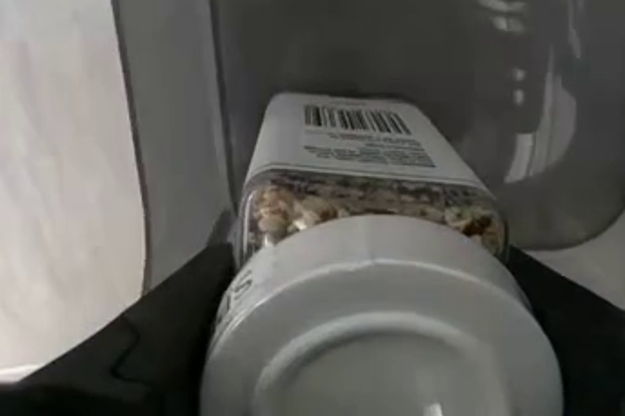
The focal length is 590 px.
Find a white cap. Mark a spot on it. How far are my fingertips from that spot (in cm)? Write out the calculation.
Where the fingertips would meet: at (358, 275), depth: about 11.0 cm
White cap: at (382, 384), depth: about 6.7 cm
Forward = object depth - fingertip depth = 6.7 - 11.0 = -4.3 cm
Right of the fingertips: about -0.1 cm
Down from the fingertips: about 0.5 cm
Straight-line distance = sqrt(forward^2 + right^2 + down^2) = sqrt((-4.3)^2 + (-0.1)^2 + 0.5^2) = 4.3 cm
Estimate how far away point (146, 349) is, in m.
0.065
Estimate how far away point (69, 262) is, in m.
0.192
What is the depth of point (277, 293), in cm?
6.4
